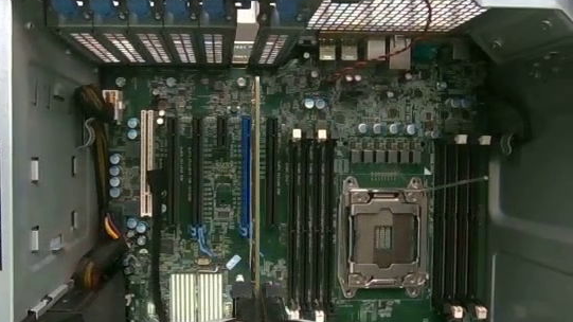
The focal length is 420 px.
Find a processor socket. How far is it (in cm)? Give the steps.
Location: (380, 221)
Edge pixels: (382, 189), (382, 287)
Apparent size = 287 - 189 = 98 px
Real size ≈ 8.3 cm
Depth = focal length · real size / apparent size = 420 · 8.3 / 98 = 35.6 cm
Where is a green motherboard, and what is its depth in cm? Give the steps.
Location: (242, 193)
Edge pixels: (112, 202), (484, 199)
Apparent size = √((484 - 112)² + (202 - 199)²) = 372 px
Real size ≈ 31.6 cm
Depth = focal length · real size / apparent size = 420 · 31.6 / 372 = 35.7 cm
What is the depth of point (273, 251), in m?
0.352
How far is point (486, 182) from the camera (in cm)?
35.5
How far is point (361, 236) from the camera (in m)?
0.351
